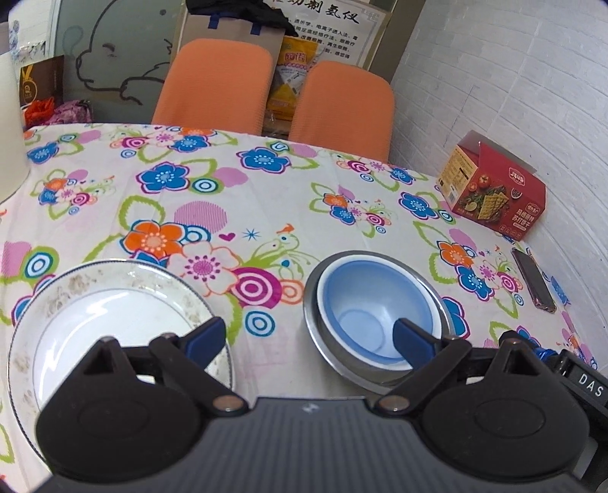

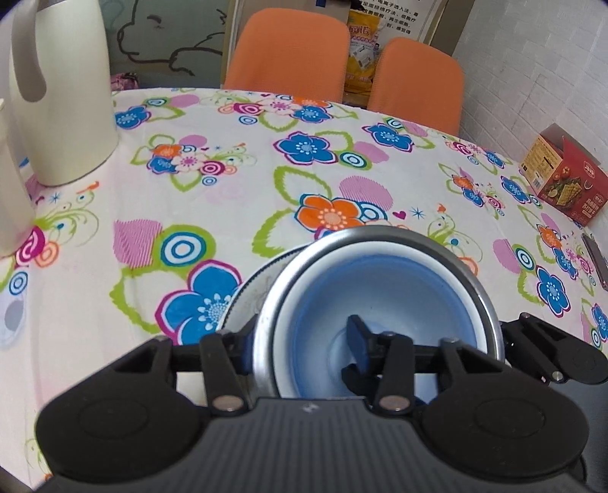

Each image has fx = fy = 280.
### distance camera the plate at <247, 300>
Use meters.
0.150

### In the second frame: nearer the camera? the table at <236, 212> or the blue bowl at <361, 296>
blue bowl

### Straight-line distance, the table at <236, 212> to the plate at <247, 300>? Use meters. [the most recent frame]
0.122

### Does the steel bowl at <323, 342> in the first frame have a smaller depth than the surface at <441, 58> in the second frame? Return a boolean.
True

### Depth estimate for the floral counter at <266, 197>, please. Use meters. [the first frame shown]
0.368

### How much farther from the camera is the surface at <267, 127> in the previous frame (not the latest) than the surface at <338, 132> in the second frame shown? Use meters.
0.685

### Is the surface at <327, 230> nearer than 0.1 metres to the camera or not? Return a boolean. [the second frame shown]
False

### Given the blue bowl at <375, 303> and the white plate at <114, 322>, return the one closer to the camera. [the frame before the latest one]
white plate

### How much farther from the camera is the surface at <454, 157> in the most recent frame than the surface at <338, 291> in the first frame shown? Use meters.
0.190

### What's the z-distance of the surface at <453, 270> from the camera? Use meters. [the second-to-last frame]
0.379

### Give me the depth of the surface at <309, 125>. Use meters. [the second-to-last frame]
0.885

